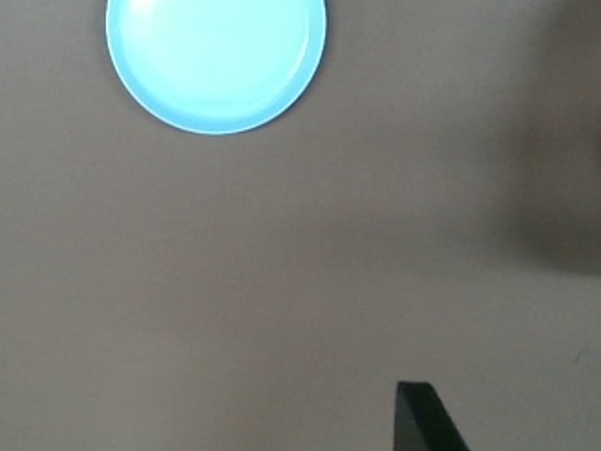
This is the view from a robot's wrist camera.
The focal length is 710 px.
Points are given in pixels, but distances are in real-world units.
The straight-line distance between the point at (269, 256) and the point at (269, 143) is 10cm.
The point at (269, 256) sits 66cm from the camera.
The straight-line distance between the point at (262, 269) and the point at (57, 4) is 30cm.
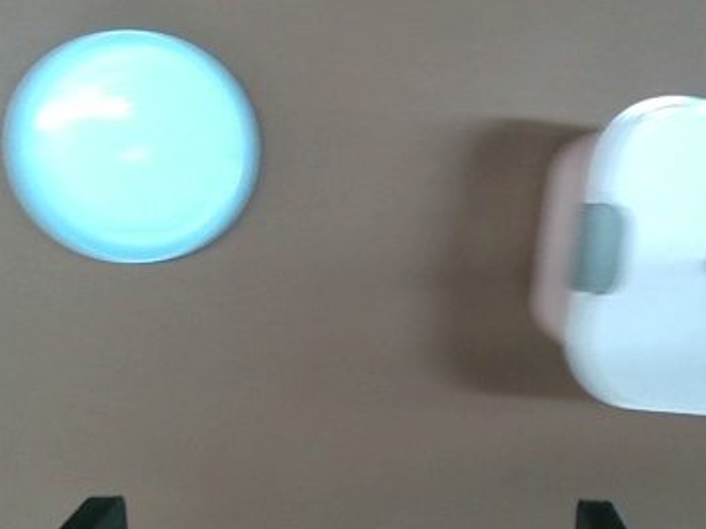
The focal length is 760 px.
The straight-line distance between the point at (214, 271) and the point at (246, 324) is 5cm.
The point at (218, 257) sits 66cm from the camera.
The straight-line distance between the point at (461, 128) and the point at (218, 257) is 24cm.
